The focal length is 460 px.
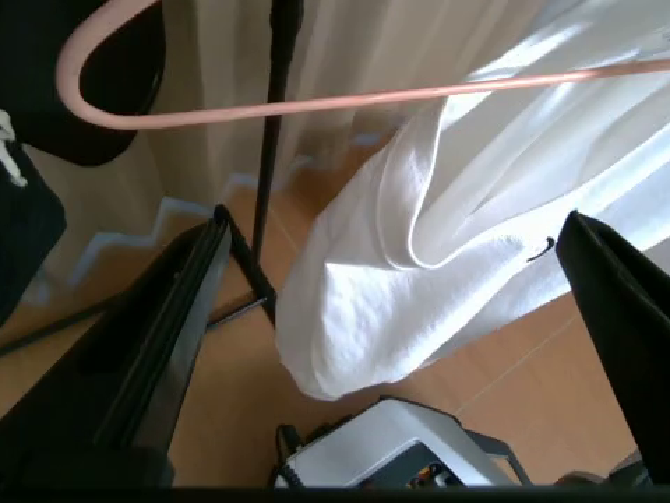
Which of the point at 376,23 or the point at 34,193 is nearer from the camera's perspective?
the point at 34,193

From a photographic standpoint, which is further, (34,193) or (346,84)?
(346,84)

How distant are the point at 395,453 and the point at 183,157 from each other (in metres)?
0.755

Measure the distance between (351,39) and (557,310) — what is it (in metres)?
0.971

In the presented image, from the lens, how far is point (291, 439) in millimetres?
944

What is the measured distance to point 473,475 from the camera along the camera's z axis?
2.825 feet

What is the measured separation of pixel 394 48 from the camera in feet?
3.308

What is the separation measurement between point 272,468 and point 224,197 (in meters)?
0.680

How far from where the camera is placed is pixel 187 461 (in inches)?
38.57

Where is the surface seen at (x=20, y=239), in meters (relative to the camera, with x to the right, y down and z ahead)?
(-0.306, -0.012, 0.455)

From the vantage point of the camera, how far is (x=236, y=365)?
1091 mm

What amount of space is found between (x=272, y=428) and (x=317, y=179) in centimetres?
71.0

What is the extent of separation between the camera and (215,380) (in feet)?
3.498

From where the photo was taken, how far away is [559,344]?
1.277 meters

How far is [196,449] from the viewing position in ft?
3.260

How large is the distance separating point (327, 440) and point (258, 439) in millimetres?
238

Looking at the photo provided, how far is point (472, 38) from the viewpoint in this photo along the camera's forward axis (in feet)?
3.779

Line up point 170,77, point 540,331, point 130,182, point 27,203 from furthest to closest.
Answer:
point 540,331 > point 130,182 > point 170,77 > point 27,203

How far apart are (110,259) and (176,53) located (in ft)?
2.014

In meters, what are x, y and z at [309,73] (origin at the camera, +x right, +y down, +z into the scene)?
(-0.052, -0.370, 0.943)

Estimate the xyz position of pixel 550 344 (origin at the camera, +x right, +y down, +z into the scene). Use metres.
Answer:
(0.624, 0.268, 1.272)

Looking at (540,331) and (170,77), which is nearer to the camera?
(170,77)

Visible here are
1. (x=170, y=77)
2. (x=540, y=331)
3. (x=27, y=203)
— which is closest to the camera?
(x=27, y=203)
